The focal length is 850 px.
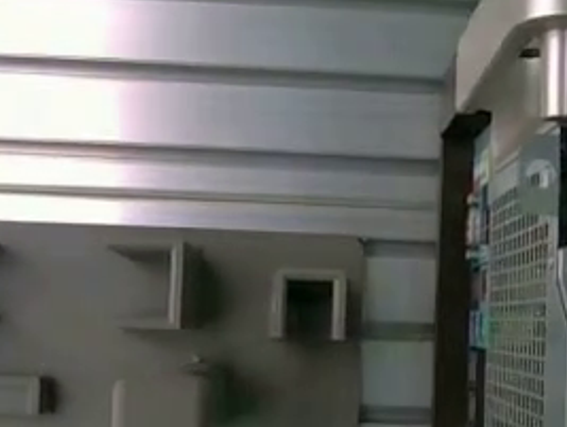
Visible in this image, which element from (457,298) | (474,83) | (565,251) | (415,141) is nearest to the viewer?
(565,251)

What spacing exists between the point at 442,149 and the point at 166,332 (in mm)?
153

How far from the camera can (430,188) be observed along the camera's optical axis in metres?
0.41

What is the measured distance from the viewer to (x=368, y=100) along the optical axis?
1.354 ft

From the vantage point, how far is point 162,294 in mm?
397

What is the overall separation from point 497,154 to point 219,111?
0.14 metres

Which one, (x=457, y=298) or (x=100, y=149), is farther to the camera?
(x=100, y=149)

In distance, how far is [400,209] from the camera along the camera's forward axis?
406 millimetres

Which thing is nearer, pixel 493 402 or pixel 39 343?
pixel 493 402

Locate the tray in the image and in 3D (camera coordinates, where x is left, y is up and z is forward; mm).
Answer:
(124,421), at (48, -63, 253)

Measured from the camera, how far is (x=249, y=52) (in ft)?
1.37

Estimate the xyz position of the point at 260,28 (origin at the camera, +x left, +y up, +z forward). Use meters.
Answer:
(0.010, 0.088, 0.419)

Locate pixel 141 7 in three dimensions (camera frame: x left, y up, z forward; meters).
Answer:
(0.067, 0.097, 0.422)

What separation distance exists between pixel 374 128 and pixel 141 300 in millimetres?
138

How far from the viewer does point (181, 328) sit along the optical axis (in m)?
0.36

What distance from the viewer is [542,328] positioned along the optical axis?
25.9cm

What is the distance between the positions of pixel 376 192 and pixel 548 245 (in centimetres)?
15.7

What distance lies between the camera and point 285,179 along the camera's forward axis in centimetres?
40.9
